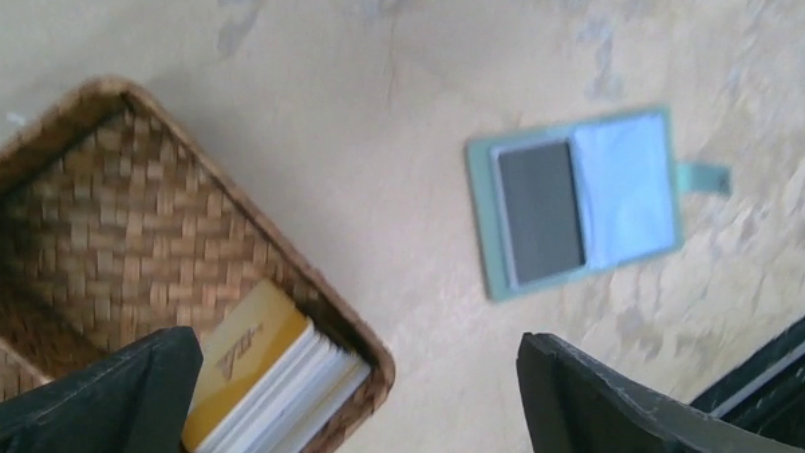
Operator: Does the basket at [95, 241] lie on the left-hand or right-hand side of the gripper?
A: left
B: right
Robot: A
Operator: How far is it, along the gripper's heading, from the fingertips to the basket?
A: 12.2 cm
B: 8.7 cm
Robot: A
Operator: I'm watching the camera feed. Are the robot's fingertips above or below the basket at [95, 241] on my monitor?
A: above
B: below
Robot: B
